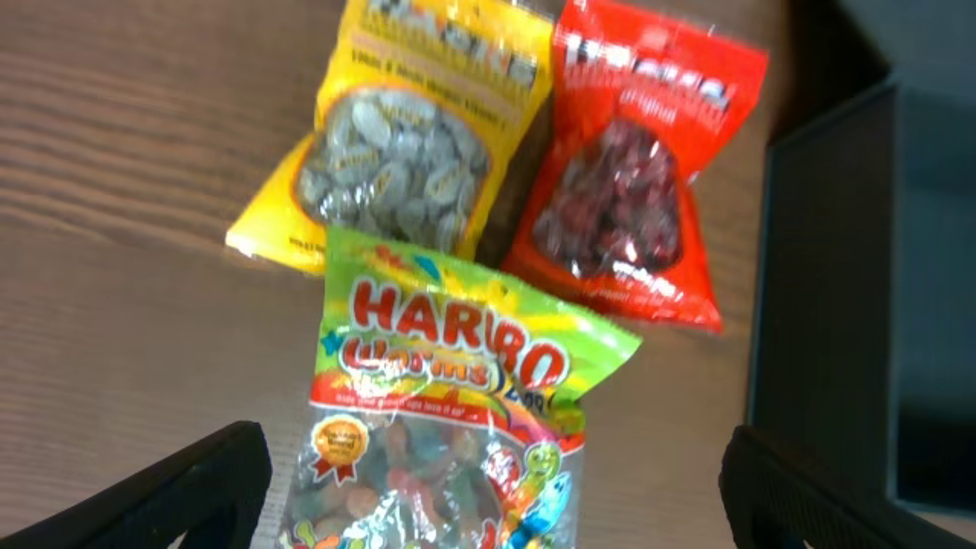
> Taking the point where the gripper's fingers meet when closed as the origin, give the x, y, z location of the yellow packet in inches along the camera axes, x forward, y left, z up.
(5.3, 1.0, 4.7)
